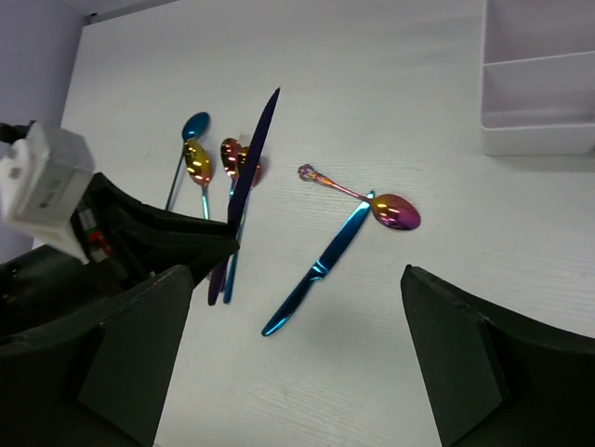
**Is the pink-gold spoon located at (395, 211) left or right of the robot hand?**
right

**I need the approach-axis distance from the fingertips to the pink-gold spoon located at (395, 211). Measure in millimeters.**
182 millimeters

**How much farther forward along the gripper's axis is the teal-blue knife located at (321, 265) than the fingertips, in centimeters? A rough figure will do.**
16 centimeters

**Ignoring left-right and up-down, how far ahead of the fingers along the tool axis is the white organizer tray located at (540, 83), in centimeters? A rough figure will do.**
21 centimeters

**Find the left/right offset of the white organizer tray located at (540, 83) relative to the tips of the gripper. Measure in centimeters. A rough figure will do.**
right 21 centimeters

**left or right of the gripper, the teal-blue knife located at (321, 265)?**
right

